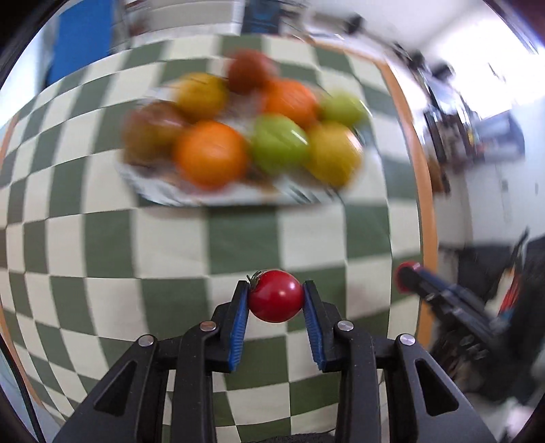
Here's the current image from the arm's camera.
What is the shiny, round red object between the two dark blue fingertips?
A tomato
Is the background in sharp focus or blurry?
Blurry
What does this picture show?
A gripper holds a small tomato above a checkered surface, with a tray of assorted fruit behind it and another dark gripper at the right.
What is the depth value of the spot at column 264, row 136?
The range from the camera to the spot at column 264, row 136 is 0.172m.
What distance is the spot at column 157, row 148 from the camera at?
From the lens, the spot at column 157, row 148 is about 0.153m away.
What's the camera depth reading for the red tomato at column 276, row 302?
The red tomato at column 276, row 302 appears at a camera distance of 0.107m.
